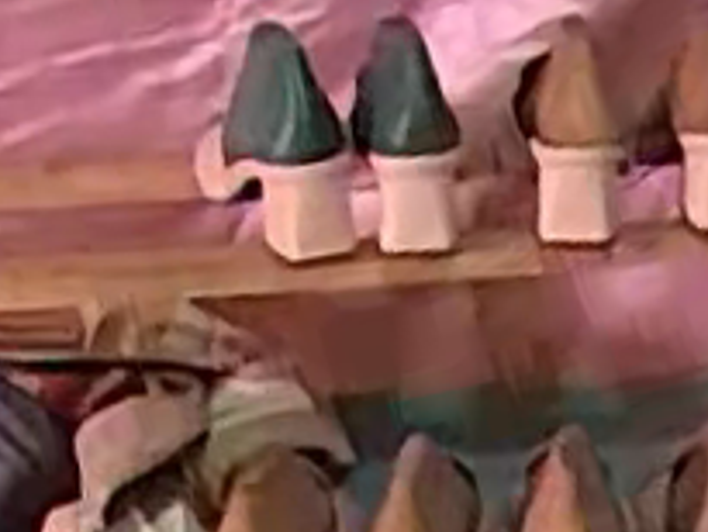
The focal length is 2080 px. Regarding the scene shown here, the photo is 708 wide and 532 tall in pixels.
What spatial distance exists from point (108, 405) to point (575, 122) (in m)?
0.379

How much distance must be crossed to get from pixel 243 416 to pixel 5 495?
178mm

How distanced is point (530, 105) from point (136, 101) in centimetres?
38.5

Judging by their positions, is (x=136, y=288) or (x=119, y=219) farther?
(x=119, y=219)

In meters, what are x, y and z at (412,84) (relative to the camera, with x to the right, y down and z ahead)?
(0.039, -0.120, 1.393)

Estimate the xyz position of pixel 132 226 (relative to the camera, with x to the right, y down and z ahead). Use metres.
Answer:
(-0.161, -0.029, 1.514)

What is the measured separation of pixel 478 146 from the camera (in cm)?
146.6

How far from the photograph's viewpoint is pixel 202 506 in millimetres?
1373

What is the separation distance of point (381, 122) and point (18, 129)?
36.5 centimetres

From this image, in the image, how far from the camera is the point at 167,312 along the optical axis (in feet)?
4.513

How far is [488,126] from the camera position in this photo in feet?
4.847

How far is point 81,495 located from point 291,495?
141mm

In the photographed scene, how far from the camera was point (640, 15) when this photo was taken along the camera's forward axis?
1599mm

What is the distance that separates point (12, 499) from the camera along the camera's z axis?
4.667 ft

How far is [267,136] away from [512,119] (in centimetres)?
20.8

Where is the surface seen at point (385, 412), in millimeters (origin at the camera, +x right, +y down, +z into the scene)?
(28, 132, 1861)

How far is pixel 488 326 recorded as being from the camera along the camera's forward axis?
1.661 meters

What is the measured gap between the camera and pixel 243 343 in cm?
151.9

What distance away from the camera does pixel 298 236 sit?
1351 mm
